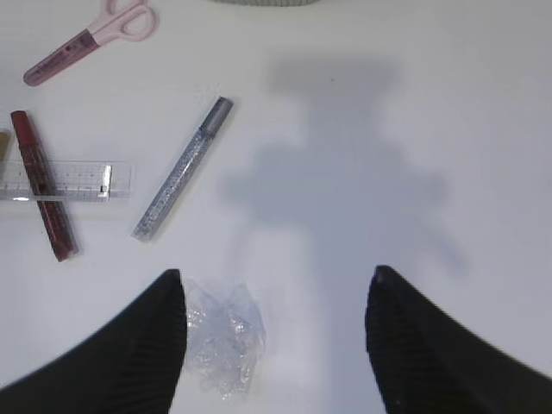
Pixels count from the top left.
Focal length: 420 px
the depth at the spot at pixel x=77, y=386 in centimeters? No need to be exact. 7 cm
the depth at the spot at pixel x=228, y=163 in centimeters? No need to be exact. 34 cm
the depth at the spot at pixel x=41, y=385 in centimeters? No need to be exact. 7 cm
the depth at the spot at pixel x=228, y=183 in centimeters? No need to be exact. 33 cm
